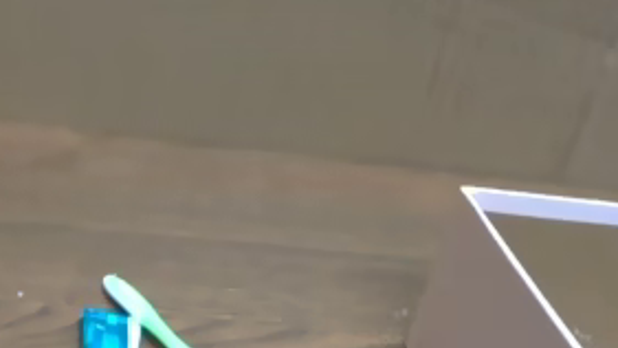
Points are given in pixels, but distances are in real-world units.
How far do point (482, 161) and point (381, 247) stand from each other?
0.660 feet

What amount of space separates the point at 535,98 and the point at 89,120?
1.266 ft

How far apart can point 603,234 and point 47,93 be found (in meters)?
0.43

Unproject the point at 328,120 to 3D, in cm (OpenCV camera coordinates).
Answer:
(1.5, -4.6, 63.4)

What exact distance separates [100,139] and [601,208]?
0.38m

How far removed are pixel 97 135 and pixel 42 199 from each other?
125 mm

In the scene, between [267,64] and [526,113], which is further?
[526,113]

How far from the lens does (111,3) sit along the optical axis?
21.97 inches

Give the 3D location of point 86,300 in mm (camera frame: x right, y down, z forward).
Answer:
(-126, 71, 390)

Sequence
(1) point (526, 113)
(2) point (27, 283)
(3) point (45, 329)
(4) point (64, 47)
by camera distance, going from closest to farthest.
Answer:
(3) point (45, 329) → (2) point (27, 283) → (4) point (64, 47) → (1) point (526, 113)

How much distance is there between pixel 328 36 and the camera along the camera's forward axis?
0.60 m

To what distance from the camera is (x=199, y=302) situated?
41.0 cm

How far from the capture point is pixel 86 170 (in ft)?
1.75

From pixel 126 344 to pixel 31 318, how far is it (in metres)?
0.06

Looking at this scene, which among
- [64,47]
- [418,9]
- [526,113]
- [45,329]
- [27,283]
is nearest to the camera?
[45,329]

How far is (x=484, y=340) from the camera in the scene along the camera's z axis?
1.077 feet

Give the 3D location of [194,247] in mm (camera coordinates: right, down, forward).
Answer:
(-76, 49, 466)

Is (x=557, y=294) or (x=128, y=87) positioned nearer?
(x=557, y=294)

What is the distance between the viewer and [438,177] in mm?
656

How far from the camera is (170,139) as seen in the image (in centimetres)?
61.5

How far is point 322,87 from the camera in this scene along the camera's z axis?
61.9 cm

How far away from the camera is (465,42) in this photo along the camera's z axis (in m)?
0.62

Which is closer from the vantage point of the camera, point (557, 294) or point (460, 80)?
point (557, 294)
